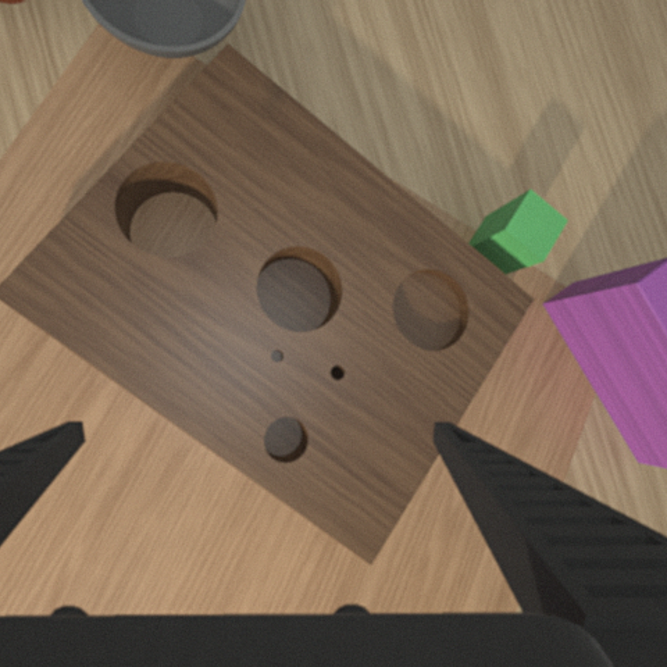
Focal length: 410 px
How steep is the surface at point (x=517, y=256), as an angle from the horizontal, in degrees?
about 90°
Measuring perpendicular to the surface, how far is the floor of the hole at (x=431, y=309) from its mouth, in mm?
about 9 mm
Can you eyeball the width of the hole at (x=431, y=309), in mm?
about 44 mm
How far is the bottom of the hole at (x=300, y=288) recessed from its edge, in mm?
about 24 mm
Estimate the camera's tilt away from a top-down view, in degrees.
about 17°
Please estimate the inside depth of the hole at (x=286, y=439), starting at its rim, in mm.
about 19 mm
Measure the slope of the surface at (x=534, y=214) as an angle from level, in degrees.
about 0°
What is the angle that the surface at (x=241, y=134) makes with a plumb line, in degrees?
about 90°
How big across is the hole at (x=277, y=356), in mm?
about 6 mm
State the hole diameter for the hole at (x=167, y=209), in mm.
about 47 mm
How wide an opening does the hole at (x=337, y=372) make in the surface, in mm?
about 8 mm
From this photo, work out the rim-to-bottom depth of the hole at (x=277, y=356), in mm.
about 7 mm
